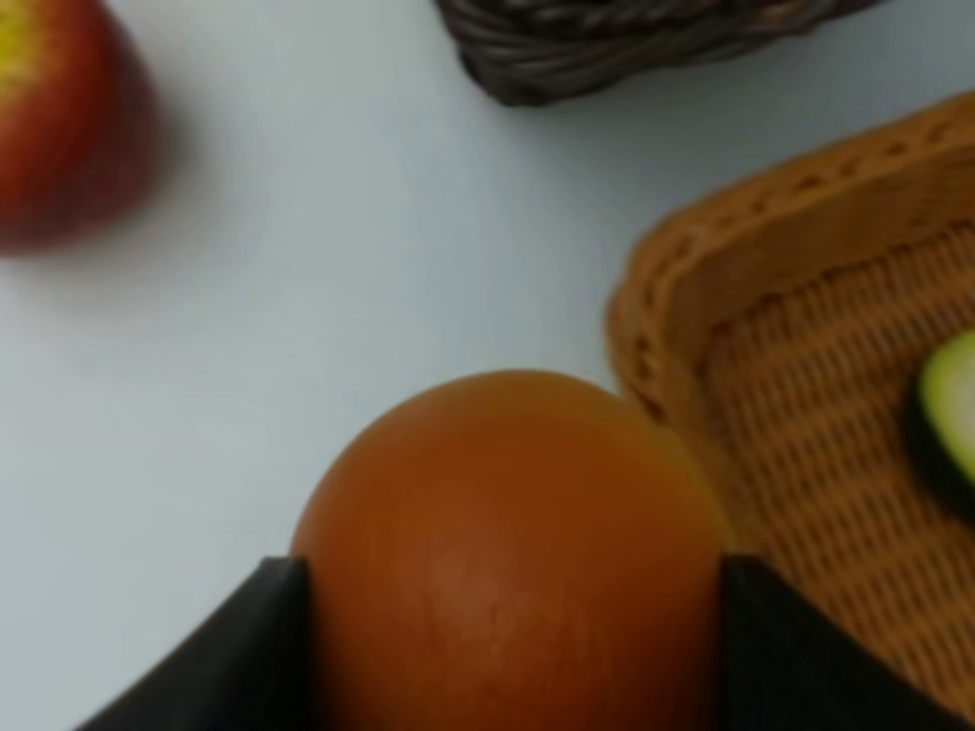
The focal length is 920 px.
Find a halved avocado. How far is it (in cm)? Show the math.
Location: (939, 418)
Edges: (939, 349), (939, 501)
Size in pixels = 501 - 349 = 152 px
Actual size ≈ 4.2 cm
Depth = focal length × actual size / size in pixels = 920 × 4.2 / 152 = 25.4 cm
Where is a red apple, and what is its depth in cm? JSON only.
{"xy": [79, 121], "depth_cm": 23.1}
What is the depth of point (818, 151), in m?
0.232
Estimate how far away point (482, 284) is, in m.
0.289
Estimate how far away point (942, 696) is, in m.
0.082
